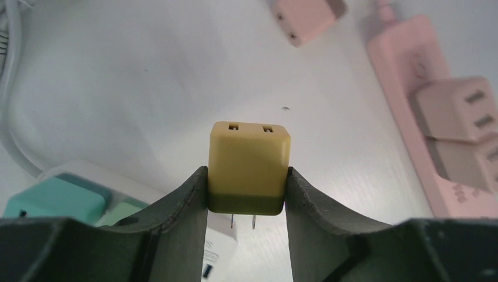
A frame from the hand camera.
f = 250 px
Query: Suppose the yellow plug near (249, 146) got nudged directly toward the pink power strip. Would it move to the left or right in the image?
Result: Right.
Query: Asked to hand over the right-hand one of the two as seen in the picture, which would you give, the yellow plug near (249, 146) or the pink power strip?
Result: The pink power strip.
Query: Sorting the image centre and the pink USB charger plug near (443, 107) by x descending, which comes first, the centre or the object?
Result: The object.
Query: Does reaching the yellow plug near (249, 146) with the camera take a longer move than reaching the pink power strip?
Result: No.
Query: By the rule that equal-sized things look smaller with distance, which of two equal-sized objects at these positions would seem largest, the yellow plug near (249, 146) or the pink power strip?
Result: The yellow plug.
